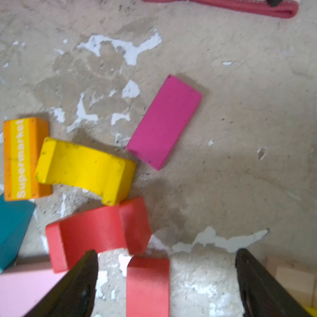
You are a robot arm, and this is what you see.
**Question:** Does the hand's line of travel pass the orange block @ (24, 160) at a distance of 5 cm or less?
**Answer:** no

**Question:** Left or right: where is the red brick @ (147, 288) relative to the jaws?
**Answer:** left

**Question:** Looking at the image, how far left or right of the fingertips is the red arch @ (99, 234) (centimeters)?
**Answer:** 4.5 cm left

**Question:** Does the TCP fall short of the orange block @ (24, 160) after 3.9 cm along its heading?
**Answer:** yes

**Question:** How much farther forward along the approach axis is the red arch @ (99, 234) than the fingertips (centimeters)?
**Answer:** 3.2 cm

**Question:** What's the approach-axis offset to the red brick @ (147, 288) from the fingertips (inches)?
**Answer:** 0.5 in

